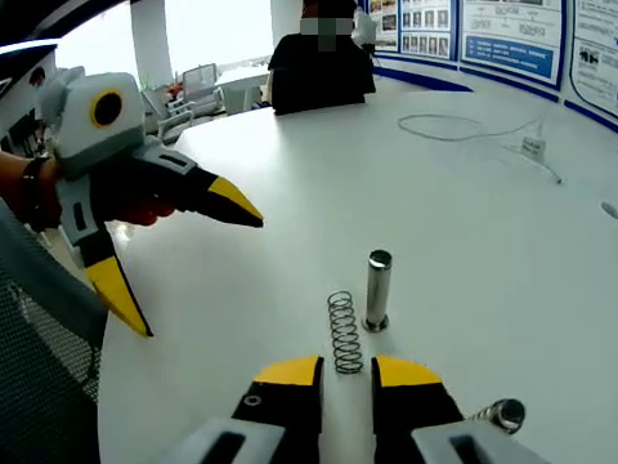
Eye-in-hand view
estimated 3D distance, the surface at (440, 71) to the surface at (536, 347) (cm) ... 327.8
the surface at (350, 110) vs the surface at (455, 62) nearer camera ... surface at (350, 110)
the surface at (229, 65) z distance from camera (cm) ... 356.0
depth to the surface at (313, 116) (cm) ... 54.3
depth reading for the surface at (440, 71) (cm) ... 242.5
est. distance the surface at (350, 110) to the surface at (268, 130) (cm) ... 20.1
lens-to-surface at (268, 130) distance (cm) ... 49.5
